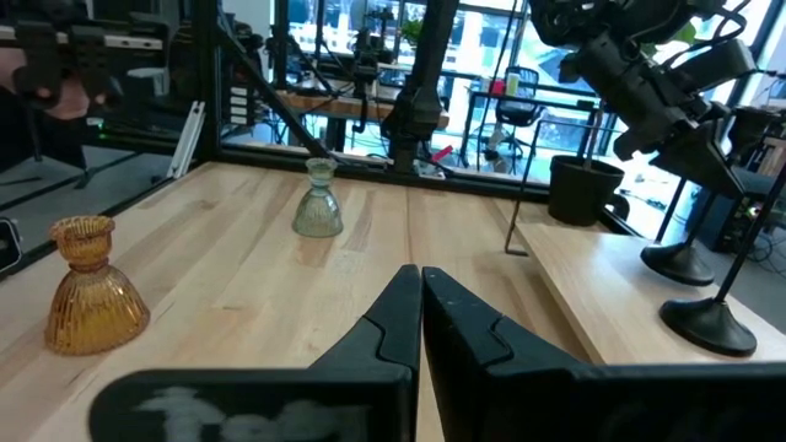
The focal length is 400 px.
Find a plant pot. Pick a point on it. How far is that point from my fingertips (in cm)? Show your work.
Where the fingertips would meet: pixel (428, 289), depth ≈ 10.9 cm
Plant pot: pixel (582, 188), depth ≈ 66.9 cm
Ahead = object depth - fingertip depth = 66.9 - 10.9 = 56.0 cm
Right of the fingertips ≈ 31.4 cm
Down from the fingertips ≈ -7.3 cm
Total distance = √(ahead² + right² + down²) = √(56.0² + 31.4² + (-7.3)²) = 64.6 cm
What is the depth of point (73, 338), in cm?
29.3
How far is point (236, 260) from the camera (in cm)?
44.5
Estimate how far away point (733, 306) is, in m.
0.397
